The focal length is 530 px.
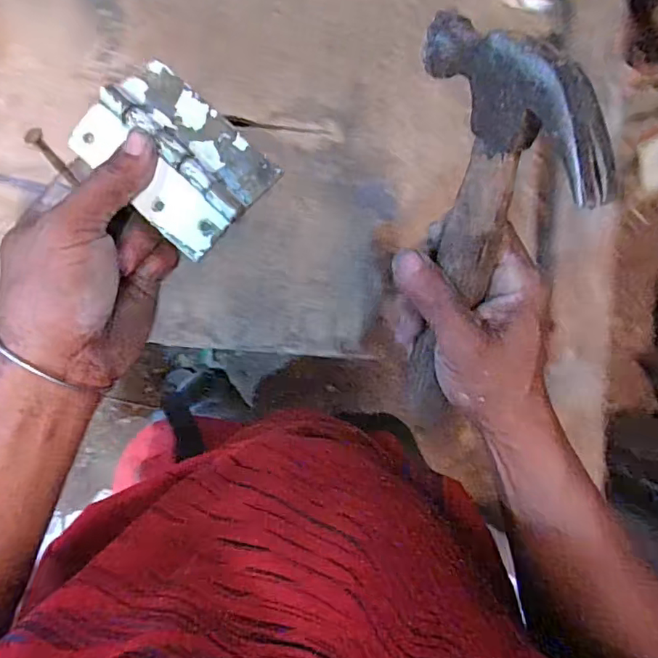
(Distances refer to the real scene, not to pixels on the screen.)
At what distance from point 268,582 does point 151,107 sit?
0.254 meters

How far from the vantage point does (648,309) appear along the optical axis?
1213 mm

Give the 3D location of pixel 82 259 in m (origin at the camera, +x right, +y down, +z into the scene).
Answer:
(-0.116, -0.033, 0.249)

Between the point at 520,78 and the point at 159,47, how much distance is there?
1.762 ft

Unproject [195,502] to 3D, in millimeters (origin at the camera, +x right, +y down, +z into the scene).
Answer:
(-85, 111, 338)

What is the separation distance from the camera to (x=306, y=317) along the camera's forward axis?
25.32 inches

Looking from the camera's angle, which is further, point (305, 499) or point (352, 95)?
point (352, 95)

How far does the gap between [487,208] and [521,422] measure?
0.415ft

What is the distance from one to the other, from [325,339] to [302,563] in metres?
0.390

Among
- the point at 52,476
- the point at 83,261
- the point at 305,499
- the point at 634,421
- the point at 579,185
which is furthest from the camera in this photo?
the point at 634,421

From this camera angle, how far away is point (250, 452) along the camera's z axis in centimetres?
39.3

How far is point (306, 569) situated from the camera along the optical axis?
26.3 cm

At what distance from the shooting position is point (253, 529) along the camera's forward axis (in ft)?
0.990

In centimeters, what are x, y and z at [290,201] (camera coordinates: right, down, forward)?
(-4.7, -15.7, 64.8)

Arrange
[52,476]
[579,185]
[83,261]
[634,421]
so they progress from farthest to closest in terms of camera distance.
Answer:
1. [634,421]
2. [52,476]
3. [83,261]
4. [579,185]

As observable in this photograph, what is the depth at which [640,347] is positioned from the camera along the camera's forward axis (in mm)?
1224

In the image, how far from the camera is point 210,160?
28.5 cm

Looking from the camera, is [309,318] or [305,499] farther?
[309,318]

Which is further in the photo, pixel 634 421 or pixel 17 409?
pixel 634 421

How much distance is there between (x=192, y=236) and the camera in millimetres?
284

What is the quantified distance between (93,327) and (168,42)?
1.677ft

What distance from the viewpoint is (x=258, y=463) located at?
376mm

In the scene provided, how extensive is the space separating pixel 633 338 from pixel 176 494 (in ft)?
3.954
